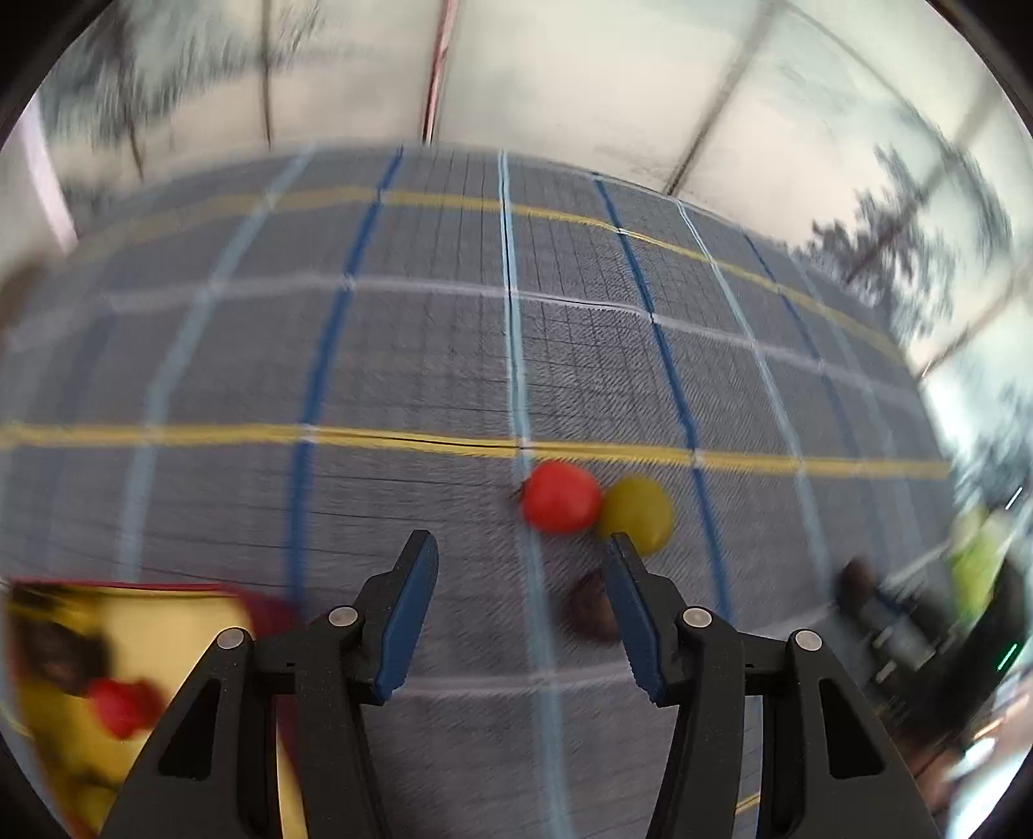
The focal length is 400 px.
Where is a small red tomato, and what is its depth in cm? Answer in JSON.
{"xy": [561, 499], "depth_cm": 16.0}
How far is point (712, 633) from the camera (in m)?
0.067
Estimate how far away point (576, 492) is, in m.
0.161
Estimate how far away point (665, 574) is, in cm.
18.2
